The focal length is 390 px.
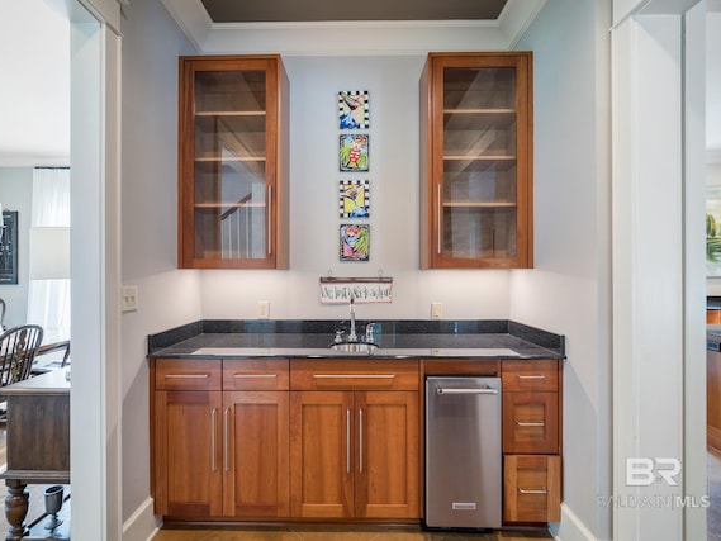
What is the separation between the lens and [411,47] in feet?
8.46

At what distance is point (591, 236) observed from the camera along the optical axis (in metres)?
1.76

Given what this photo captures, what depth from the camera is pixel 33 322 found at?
4735 millimetres

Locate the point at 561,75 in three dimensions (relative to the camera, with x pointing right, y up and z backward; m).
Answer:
(1.01, 0.98, -1.99)

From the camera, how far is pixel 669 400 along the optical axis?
162 centimetres

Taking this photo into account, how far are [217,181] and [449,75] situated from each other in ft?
4.95

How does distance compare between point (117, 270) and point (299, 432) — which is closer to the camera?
point (117, 270)

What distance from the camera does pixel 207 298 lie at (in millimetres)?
2611

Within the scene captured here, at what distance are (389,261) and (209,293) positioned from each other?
1.24m

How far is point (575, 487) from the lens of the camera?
1.88 m

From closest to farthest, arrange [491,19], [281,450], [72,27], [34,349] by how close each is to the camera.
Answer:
[72,27]
[281,450]
[491,19]
[34,349]

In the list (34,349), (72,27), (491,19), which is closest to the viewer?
(72,27)

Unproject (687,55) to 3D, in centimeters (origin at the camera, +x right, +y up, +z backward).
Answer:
(133, 88, -164)

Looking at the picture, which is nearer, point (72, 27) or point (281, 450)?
point (72, 27)

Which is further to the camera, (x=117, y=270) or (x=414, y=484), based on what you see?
(x=414, y=484)

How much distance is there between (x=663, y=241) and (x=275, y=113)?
2002 millimetres

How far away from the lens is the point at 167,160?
2131 mm

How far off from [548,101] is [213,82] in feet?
6.21

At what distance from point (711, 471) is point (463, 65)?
126 inches

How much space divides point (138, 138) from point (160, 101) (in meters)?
0.33

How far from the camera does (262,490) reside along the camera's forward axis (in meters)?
1.99

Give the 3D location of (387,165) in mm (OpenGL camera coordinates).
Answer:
(174, 706, -2623)

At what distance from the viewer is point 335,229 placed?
8.61 ft
